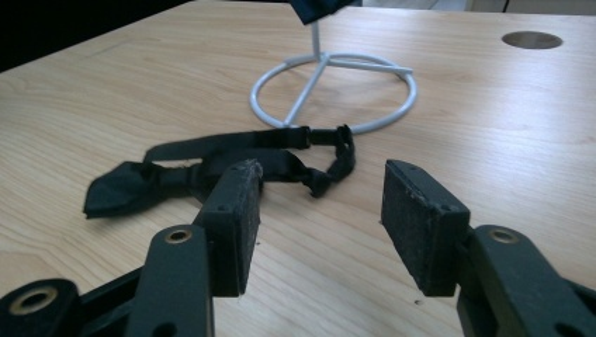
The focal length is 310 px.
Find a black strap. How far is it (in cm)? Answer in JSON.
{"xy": [139, 184], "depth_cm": 17.2}
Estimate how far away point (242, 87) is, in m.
0.279
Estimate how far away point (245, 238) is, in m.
0.078
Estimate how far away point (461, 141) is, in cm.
19.3
